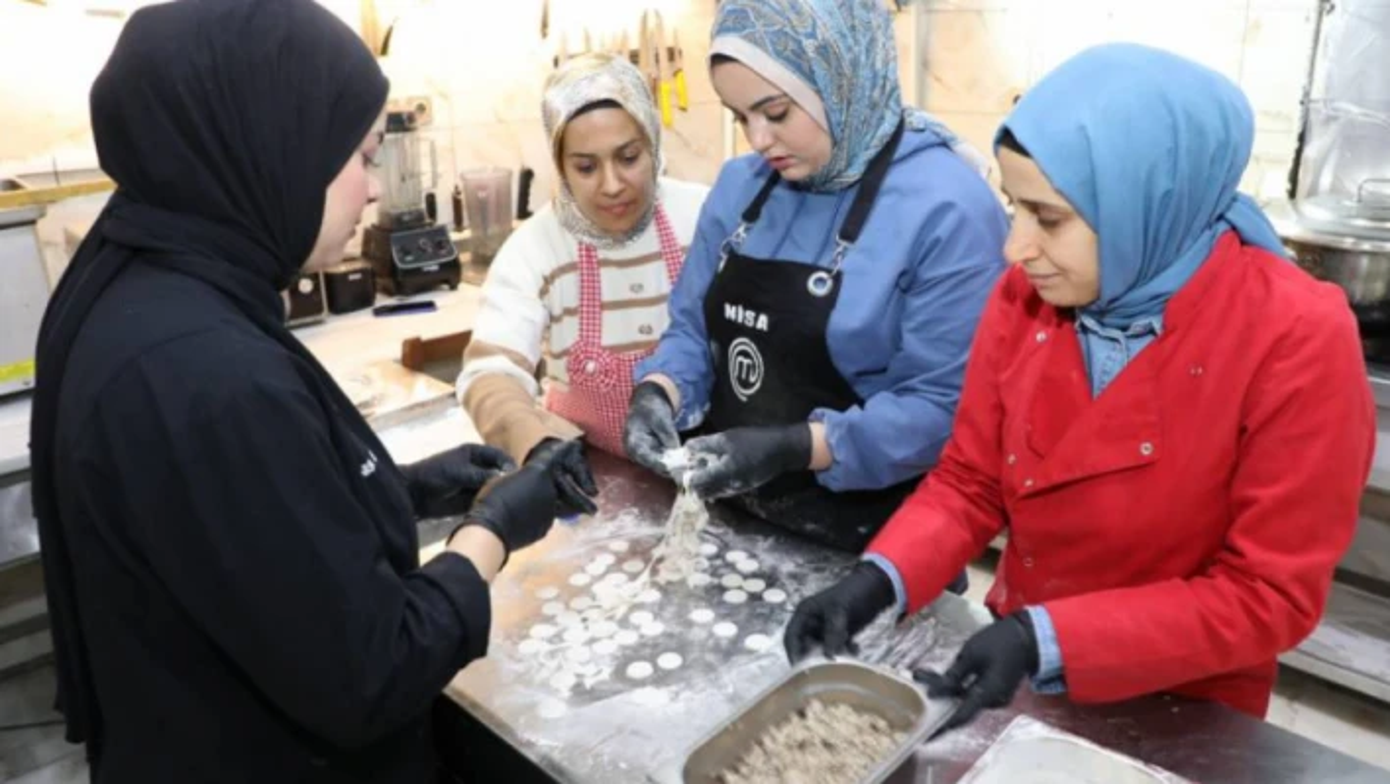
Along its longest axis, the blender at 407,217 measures 1.2 feet.
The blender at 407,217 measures 0.5 feet across.
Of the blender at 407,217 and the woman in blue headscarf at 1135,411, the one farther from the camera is the blender.
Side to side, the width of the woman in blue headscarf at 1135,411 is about 1.3 feet.
